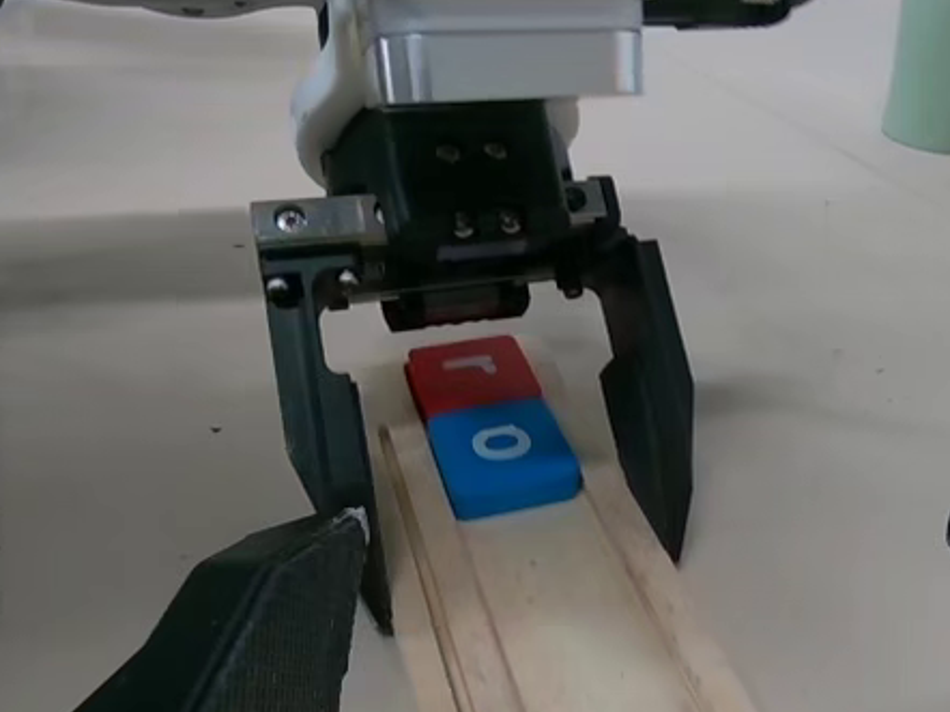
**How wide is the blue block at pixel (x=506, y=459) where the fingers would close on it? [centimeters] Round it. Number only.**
3

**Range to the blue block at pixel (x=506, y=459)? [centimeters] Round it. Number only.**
20

